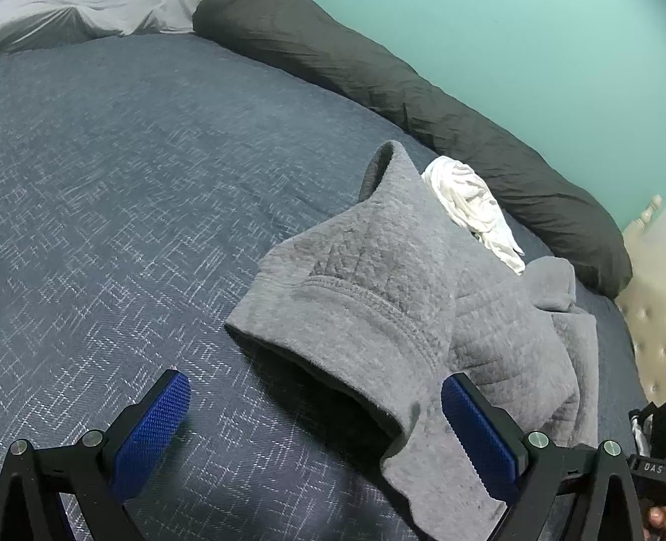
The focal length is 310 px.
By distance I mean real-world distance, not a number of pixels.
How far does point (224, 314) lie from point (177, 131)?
0.245 metres

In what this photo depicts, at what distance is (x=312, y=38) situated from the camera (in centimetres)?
66.9

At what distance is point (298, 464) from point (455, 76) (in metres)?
1.179

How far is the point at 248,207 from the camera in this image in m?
0.265

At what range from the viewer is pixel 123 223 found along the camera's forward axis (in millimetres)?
184

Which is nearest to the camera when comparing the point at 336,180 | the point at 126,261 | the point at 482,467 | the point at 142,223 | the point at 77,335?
the point at 482,467

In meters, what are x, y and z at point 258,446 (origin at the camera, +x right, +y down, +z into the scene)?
(-0.040, 0.096, 0.146)

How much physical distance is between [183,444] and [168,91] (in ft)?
1.537

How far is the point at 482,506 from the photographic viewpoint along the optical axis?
0.141m

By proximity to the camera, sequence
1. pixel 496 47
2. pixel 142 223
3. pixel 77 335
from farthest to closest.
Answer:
pixel 496 47 > pixel 142 223 > pixel 77 335

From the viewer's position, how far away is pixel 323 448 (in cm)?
16.4

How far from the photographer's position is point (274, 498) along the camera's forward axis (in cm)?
13.1

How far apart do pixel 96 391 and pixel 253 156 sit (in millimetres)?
296

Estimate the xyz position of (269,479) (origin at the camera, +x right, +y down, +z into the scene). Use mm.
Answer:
(-33, 112, 137)

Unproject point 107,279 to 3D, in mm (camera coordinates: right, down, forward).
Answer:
(-138, 5, 153)

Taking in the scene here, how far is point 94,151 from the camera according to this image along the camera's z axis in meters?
0.211

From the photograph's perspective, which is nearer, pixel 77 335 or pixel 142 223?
pixel 77 335

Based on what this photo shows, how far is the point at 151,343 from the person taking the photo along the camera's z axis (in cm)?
14.8

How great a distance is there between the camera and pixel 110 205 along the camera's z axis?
0.187 metres

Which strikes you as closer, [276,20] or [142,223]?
[142,223]

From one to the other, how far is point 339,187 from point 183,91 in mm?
297

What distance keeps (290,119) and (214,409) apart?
468mm

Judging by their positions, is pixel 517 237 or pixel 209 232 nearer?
pixel 209 232
